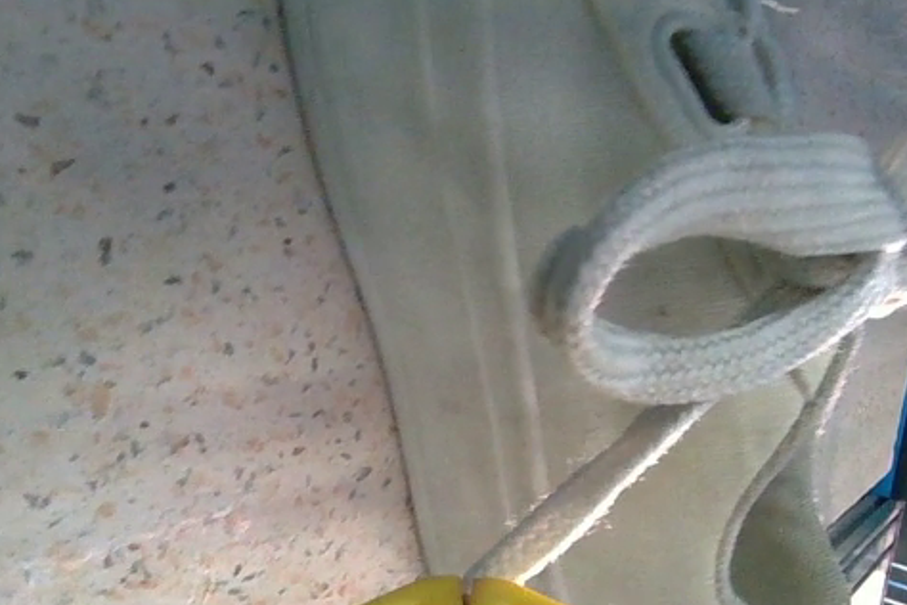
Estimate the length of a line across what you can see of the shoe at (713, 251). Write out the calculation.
Actual size ≈ 10.0 cm
Opposite edges: (379, 344), (901, 200)
Size in the image = √((901 - 379)² + (344 - 200)²) = 541 px
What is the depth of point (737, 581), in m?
0.17
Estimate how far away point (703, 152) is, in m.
0.09
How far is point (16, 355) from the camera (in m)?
0.11
